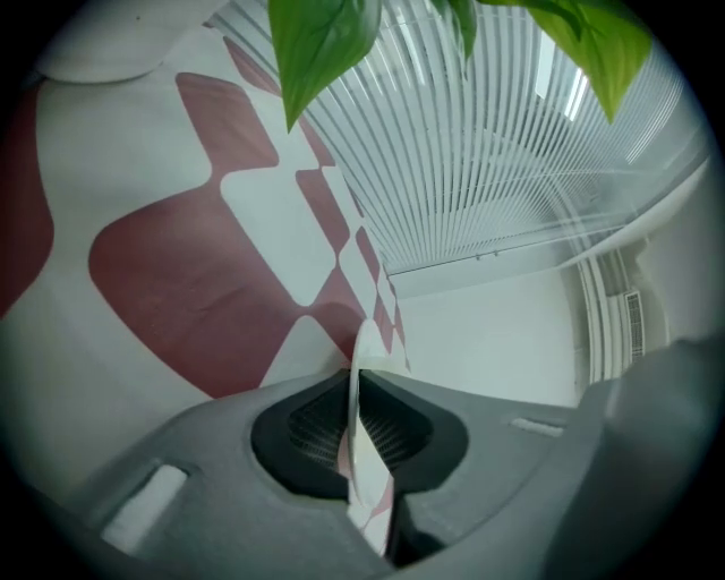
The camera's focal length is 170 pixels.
Is it the case that the surface at x=476, y=198 is closer to the camera than the surface at x=503, y=369? Write 1 for yes and 0 for no. -> 1
How much larger is the depth of the surface at x=449, y=267 than that of the surface at x=432, y=220? -> 0.49 m
How far is the surface at x=476, y=198 away from the surface at x=489, y=347? -> 1.80 m
